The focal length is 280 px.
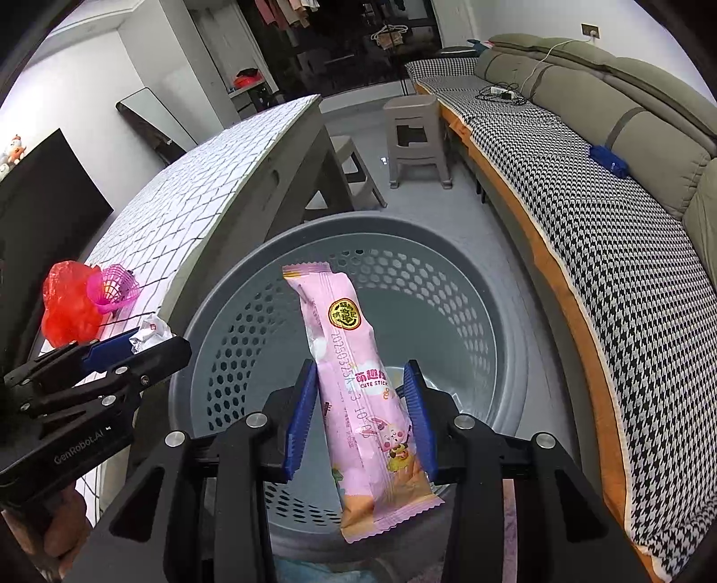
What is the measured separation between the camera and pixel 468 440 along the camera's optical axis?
0.066 m

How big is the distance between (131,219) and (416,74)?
98.60 inches

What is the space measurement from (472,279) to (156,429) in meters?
0.275

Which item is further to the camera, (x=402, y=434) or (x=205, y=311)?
(x=205, y=311)

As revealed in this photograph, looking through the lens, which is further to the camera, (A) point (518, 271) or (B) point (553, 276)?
(A) point (518, 271)

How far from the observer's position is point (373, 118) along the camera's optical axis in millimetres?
2540

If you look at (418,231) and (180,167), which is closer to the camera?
(418,231)

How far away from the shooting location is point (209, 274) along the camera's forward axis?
0.261 metres

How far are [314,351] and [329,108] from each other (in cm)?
391.0

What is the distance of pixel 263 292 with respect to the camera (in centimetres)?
27.1

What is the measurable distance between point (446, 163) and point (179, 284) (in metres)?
1.516

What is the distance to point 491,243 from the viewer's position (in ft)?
3.568

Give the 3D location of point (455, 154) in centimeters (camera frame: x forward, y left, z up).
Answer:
(146.3, -60.0, 95.3)

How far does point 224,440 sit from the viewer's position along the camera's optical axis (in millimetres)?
64

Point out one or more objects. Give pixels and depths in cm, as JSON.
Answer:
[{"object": "pink snack wrapper", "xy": [359, 386], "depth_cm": 10.0}, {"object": "basket", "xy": [215, 323], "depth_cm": 23.7}]

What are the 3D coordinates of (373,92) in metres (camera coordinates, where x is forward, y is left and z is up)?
(2.765, -0.179, 2.749)

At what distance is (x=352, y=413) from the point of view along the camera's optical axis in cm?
9.5

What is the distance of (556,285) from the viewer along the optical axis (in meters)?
0.529
